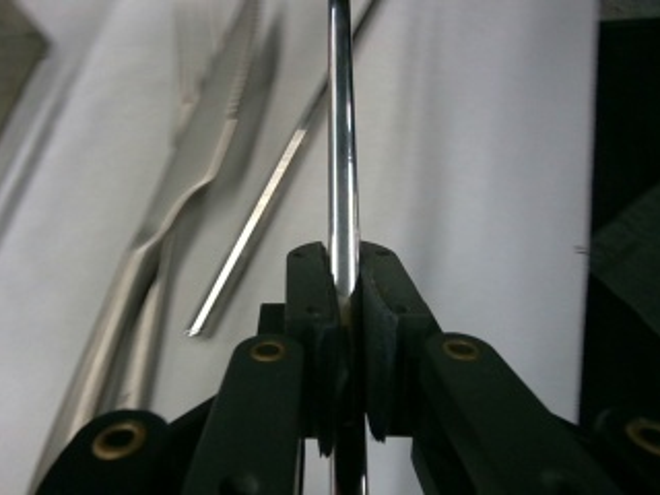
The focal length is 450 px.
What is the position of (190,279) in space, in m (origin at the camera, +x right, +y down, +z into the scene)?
(-0.052, 0.012, 0.163)

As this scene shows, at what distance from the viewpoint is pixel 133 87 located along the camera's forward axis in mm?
199

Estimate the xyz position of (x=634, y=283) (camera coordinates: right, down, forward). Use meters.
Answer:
(0.124, 0.015, 0.191)

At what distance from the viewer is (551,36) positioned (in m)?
0.18

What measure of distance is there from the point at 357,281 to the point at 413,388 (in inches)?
1.05

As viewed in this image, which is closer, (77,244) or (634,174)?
(77,244)

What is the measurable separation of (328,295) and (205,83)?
125 mm

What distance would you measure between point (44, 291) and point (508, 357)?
17.1cm

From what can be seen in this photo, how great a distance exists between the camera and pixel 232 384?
6.3 cm

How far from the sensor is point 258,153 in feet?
0.59

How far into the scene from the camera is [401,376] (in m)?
0.08

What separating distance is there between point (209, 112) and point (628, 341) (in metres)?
0.19

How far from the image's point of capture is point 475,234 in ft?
0.52

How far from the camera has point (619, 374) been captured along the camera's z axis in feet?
0.59

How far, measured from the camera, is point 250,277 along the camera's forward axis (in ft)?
0.53

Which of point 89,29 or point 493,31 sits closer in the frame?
point 493,31

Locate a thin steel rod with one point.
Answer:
(341,145)

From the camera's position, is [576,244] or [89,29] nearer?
[576,244]
